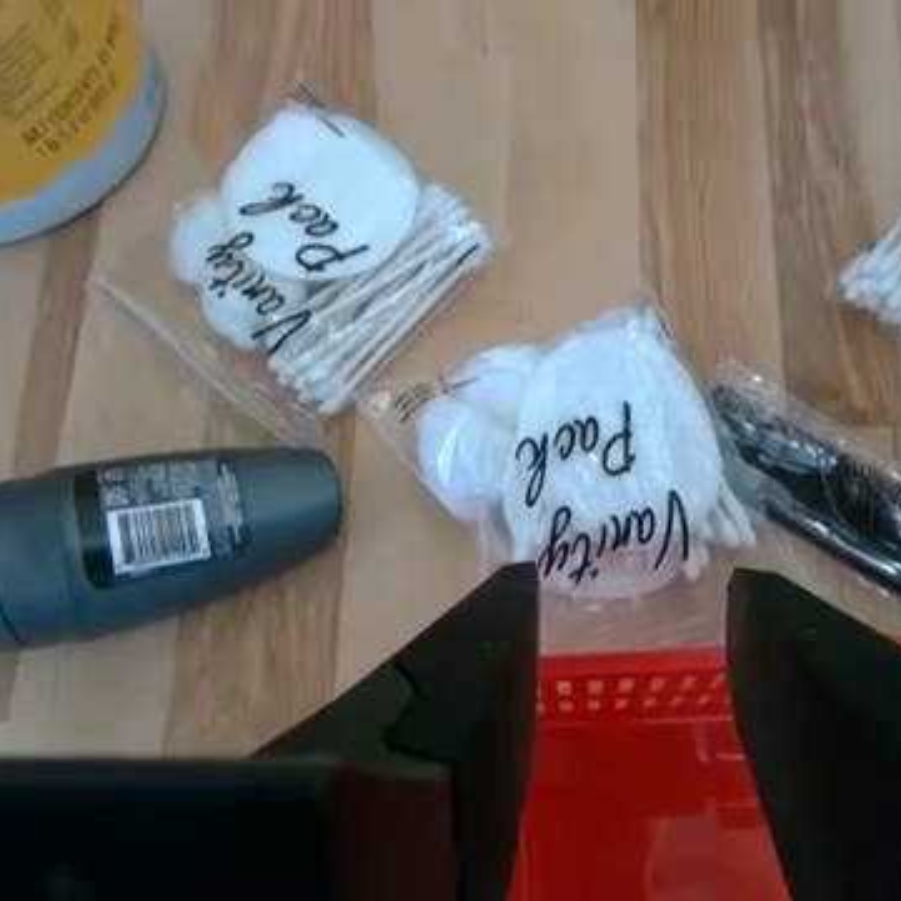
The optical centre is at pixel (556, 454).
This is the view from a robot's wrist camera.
(1) If the gripper's fingertips are the origin and the axes are the camera's (x right, y up, z forward), what are the black comb's coordinates in cm?
Solution: (8.9, 0.1, 12.9)
(2) Taking the point where the gripper's fingers meet when closed as the origin, give the x, y, z location of the grey roll-on in cm along the camera axes, x right, y up, z forward.
Solution: (-12.6, -0.3, 9.2)
